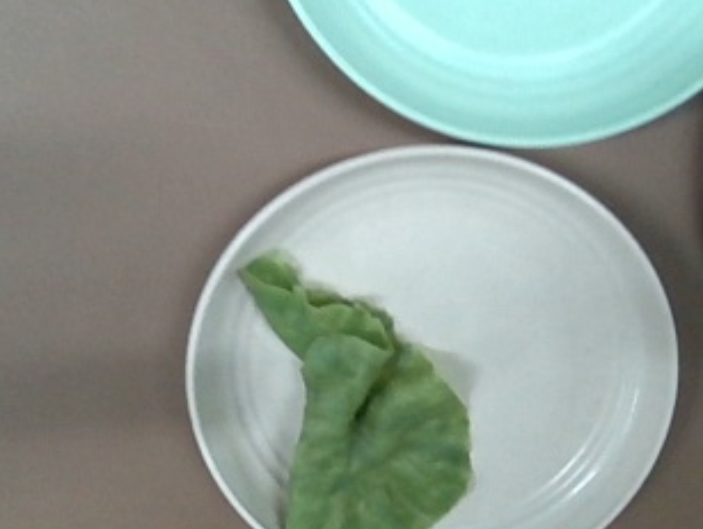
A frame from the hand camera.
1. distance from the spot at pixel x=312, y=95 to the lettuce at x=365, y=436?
5.5 inches or so.
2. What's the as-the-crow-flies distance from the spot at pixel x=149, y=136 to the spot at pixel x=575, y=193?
Straight line: 6.6 inches.
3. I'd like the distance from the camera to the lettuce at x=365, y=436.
14.5 inches, roughly.
